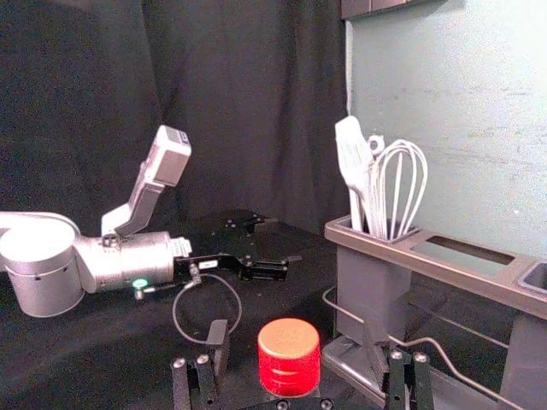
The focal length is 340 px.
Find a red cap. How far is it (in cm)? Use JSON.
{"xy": [290, 360], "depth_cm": 14.7}
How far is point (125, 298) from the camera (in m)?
0.501
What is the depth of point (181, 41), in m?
0.731
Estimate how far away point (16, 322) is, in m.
0.460
